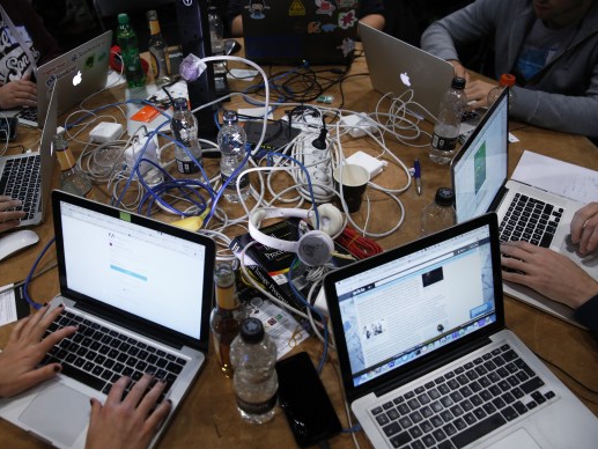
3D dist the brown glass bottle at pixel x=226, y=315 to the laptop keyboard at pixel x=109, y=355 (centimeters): 20.9
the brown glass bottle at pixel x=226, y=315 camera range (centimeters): 75.5
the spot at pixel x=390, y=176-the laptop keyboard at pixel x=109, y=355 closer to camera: laptop keyboard at pixel x=109, y=355
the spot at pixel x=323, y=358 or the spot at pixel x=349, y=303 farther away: spot at pixel x=323, y=358
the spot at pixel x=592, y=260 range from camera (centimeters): 93.0
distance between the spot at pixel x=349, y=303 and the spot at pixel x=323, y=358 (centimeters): 15.2
